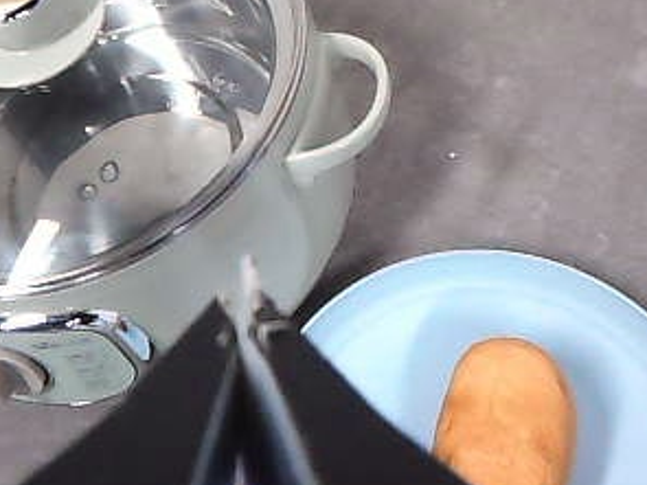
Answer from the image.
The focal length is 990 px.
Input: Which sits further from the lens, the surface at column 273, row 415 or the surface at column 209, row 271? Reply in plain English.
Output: That's the surface at column 209, row 271.
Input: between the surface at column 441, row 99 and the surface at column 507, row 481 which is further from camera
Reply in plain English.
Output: I think the surface at column 441, row 99.
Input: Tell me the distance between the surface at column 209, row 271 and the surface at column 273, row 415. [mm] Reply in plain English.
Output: Somewhere around 327 mm.
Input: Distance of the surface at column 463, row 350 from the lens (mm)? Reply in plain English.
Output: 486 mm, roughly.
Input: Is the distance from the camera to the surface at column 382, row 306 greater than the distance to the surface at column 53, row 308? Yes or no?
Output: Yes
